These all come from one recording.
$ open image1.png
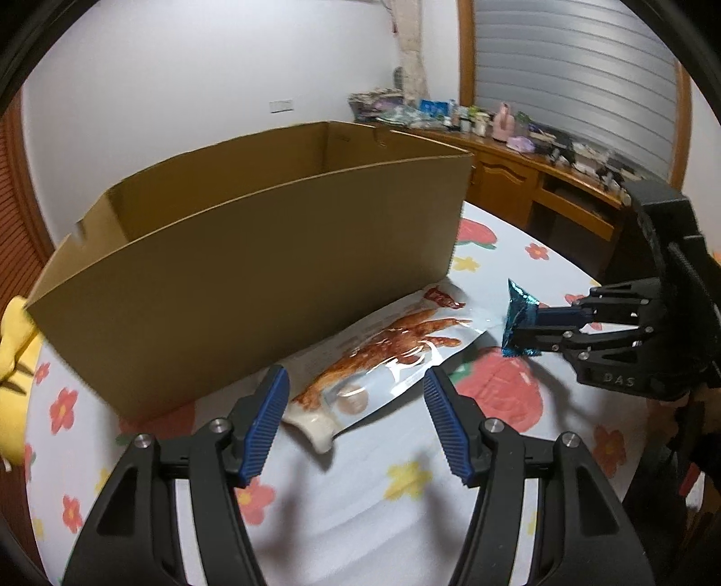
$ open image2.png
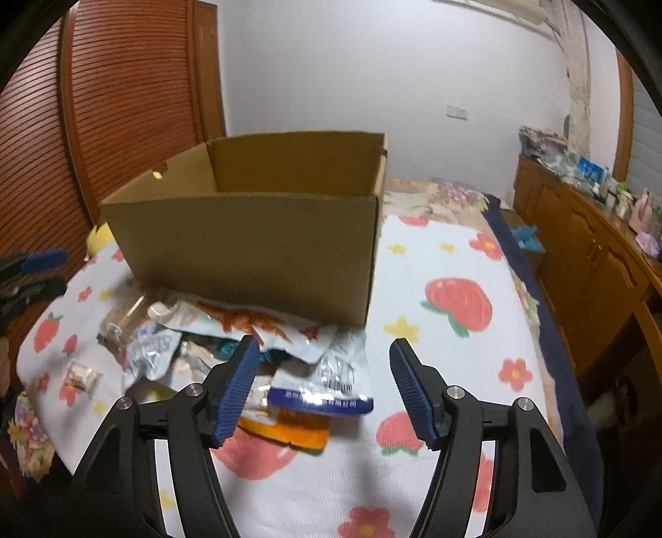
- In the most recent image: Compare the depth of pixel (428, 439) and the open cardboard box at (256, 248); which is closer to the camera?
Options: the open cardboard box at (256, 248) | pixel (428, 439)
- pixel (428, 439)
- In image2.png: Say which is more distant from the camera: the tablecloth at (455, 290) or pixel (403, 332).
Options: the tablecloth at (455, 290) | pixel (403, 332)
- the tablecloth at (455, 290)
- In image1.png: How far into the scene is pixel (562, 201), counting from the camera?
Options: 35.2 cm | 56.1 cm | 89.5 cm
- 89.5 cm
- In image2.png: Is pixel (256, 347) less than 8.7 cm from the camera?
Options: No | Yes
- No
